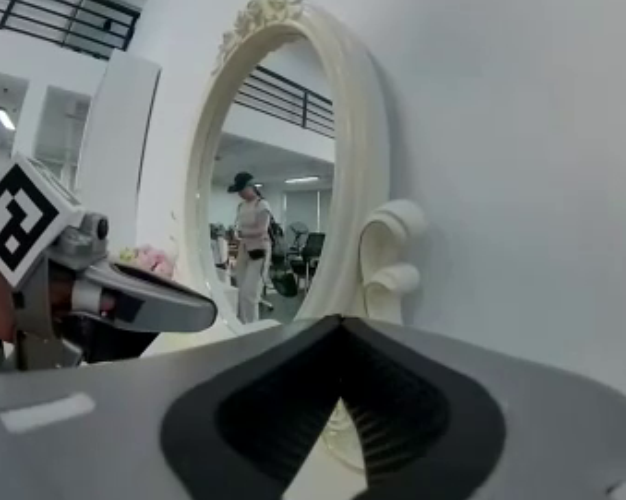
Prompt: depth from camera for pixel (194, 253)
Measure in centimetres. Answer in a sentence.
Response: Its depth is about 62.7 centimeters.

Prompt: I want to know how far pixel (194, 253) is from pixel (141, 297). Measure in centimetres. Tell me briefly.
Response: Estimated: 46.1 centimeters.

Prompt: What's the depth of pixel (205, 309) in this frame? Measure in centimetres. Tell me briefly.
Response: Roughly 21.7 centimeters.

